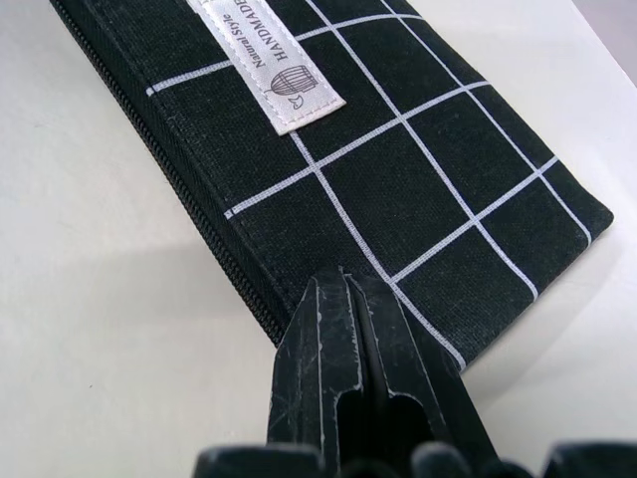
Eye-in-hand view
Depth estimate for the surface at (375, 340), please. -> 7cm
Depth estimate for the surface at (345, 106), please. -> 13cm
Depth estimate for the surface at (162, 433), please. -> 10cm
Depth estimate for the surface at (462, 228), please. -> 13cm
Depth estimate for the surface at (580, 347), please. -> 15cm
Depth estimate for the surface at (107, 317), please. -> 11cm
